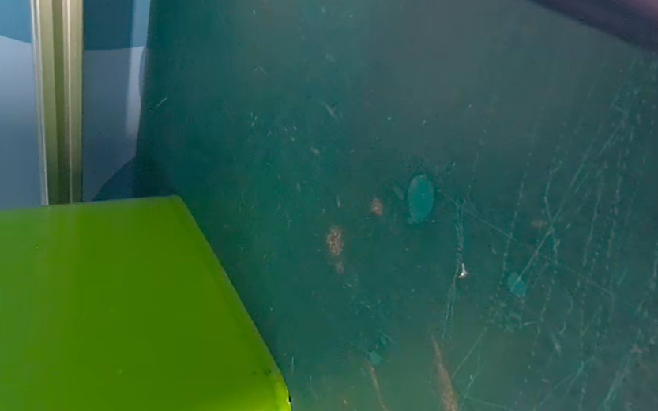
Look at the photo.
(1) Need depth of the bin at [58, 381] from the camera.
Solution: 29.7 cm
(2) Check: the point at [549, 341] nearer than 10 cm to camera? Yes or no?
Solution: no
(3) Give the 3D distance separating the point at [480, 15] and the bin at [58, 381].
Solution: 27.9 cm
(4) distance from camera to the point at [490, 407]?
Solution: 20.6 cm
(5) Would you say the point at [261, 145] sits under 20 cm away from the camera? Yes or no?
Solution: no
